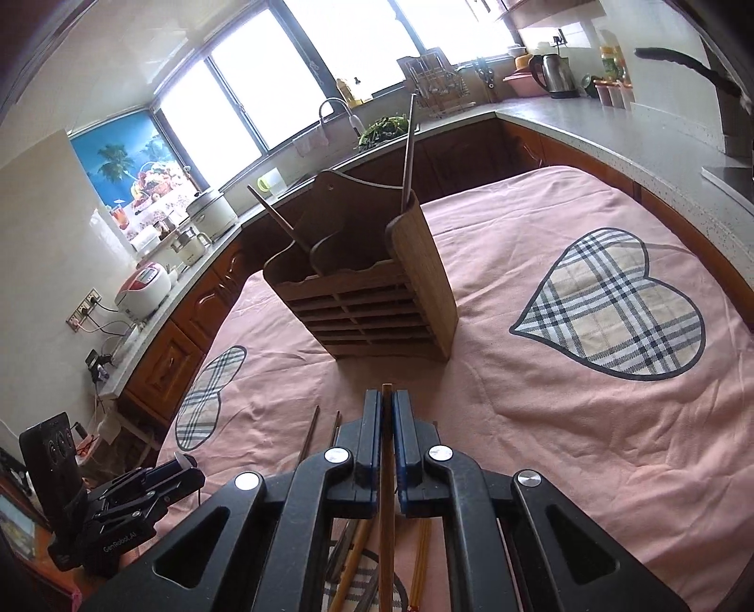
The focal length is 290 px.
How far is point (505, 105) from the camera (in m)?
0.958
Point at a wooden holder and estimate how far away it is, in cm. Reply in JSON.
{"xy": [370, 290], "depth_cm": 23.0}
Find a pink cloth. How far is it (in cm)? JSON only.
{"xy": [527, 398], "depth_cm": 19.9}
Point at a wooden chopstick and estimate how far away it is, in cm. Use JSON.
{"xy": [365, 526], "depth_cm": 17.8}
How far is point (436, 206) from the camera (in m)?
0.504
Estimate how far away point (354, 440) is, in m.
0.090
